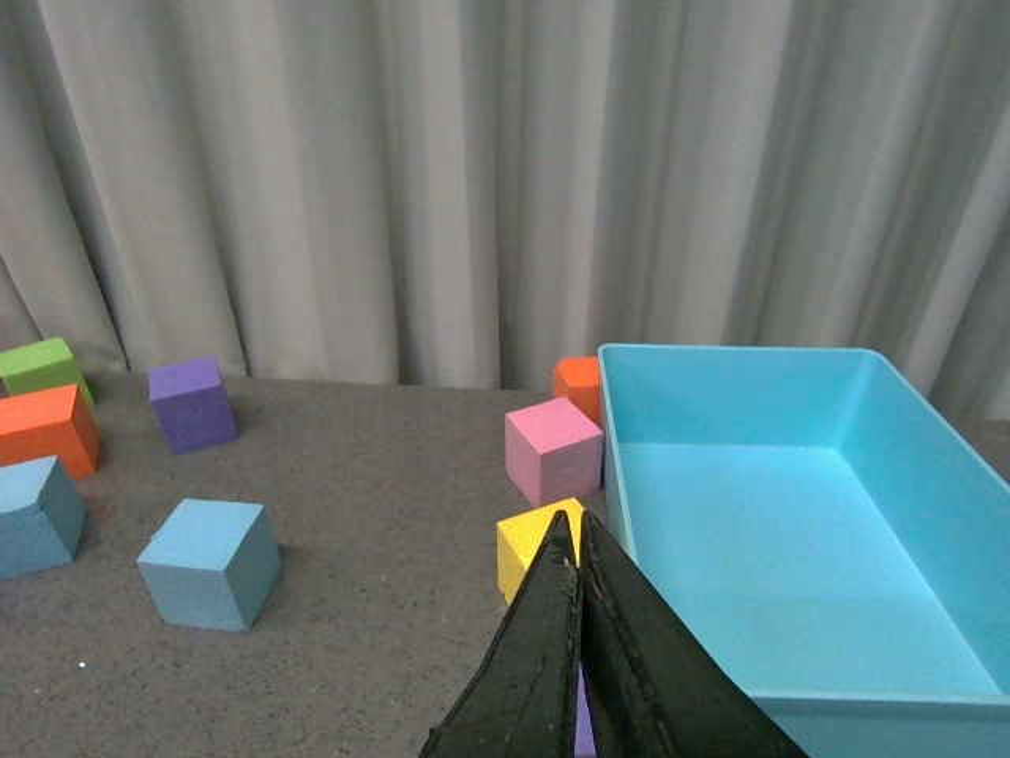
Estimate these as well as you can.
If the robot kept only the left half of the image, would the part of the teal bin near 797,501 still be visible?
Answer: No
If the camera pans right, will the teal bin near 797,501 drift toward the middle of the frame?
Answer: Yes
